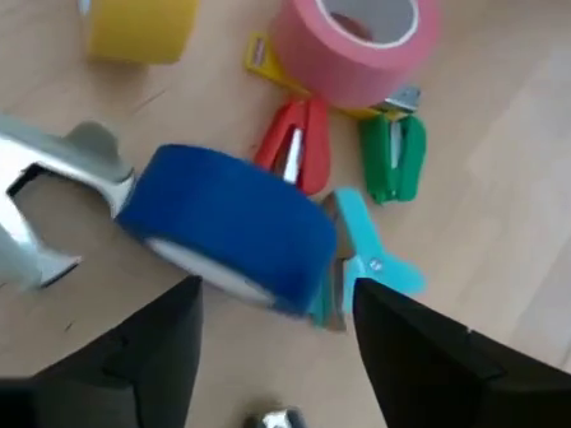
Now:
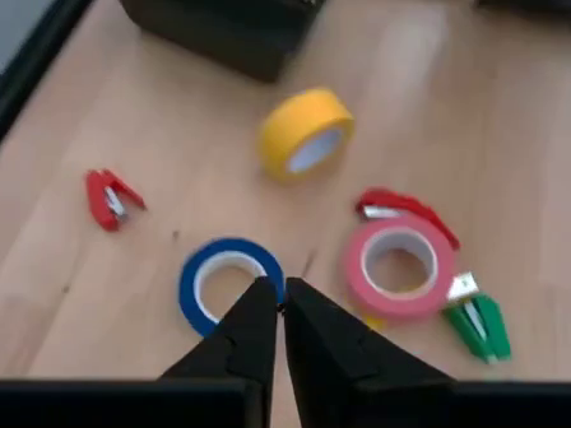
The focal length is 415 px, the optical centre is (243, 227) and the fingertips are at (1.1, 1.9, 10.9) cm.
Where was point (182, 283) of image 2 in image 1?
out of view
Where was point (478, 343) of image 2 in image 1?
[386, 172]
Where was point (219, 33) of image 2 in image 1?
out of view
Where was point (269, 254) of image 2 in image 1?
out of view
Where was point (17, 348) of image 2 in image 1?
out of view
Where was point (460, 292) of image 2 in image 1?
[396, 102]
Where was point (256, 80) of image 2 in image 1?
out of view
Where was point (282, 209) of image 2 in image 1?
out of view
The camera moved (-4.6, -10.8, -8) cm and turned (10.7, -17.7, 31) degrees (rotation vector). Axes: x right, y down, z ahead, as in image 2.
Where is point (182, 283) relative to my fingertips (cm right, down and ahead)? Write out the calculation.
In image 1: out of view, so can't triangulate
Estimated depth ≈ 25.0 cm
Right of the camera = (x − centre x) × depth / focal length = (182 − 243) × 25.0 / 415 = -3.7 cm
Down from the camera = (y − centre y) × depth / focal length = (283 − 227) × 25.0 / 415 = 3.4 cm
From the fingertips = (right, down, depth) − fingertips = (-3.7, 3.4, 25.0) − (1.1, 1.9, 10.9) = (-4.8, 1.5, 14.1) cm
Between the fingers? no
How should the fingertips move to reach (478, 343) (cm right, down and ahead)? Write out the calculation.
In image 1: (386, 172)
Lens distortion: small
Without the rotation = (386, 172) rotated by (-10.7, 17.7, -31) degrees = (501, 133)
Shift in y = 133 − 343 = -210 px
Pixels from centre = 133 − 227 = -94 px
Depth = (focal length × move down − pixels from centre × move ahead) / shift = (415 × (-10.8) − (-94) × (-8)) / (-210) = (-4482 − 752) / (-210) = -5234 / (-210) = 24.9 cm
Right of the camera = (x − centre x) × depth / focal length = (478 − 243) × 24.9 / 415 = 14.1 cm
Down from the camera = (y − centre y) × depth / focal length = (343 − 227) × 24.9 / 415 = 7.0 cm
From the fingertips = (right, down, depth) − fingertips = (14.1, 7.0, 24.9) − (1.1, 1.9, 10.9) = (13.0, 5.1, 14.0) cm
Between the fingers? no
